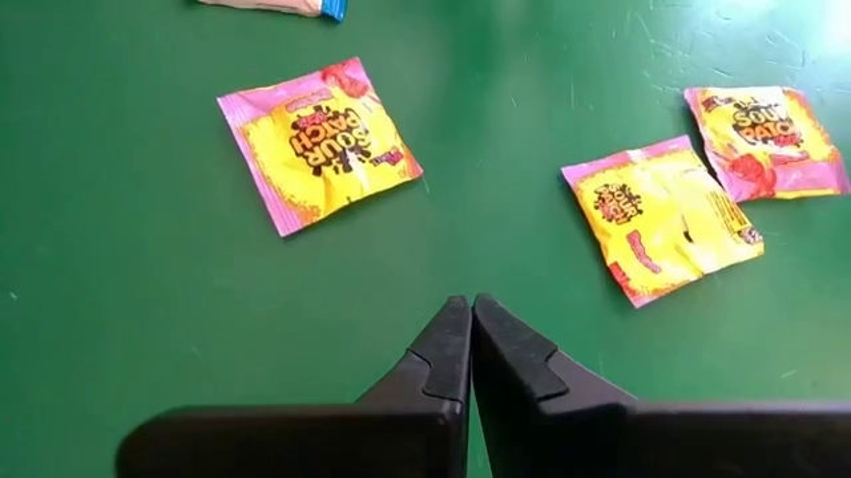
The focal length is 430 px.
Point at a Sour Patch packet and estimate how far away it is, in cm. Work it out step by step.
Position in the image: (317, 141)
Edges: (250, 168), (383, 108)
Size in pixels = sqrt((383 - 250)^2 + (168 - 108)^2) = 146 px
True size: about 7.5 cm
Depth = focal length * true size / size in pixels = 430 * 7.5 / 146 = 22.1 cm
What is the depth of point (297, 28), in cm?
24.6
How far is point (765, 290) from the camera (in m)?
0.22
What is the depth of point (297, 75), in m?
0.23
